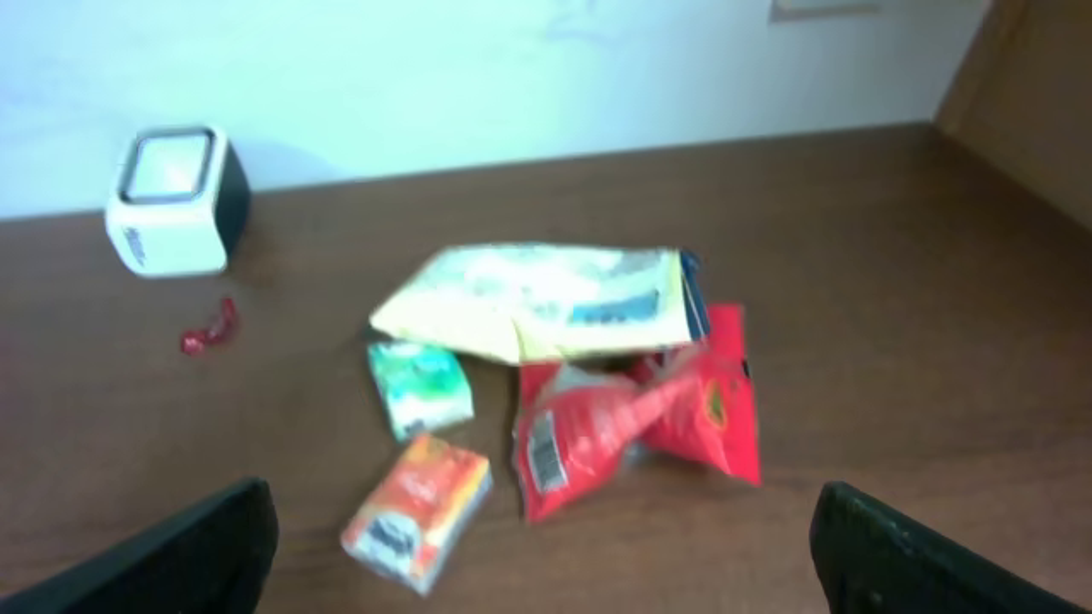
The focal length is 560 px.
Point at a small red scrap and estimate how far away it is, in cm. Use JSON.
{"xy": [220, 330], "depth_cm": 44.3}
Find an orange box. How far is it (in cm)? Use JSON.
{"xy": [418, 509], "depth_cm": 29.5}
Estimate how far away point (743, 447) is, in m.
0.297
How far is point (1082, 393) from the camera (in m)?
0.375
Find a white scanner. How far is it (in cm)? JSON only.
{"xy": [169, 202], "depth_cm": 47.2}
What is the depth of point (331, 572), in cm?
30.4
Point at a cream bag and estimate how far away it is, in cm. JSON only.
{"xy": [538, 294], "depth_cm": 38.7}
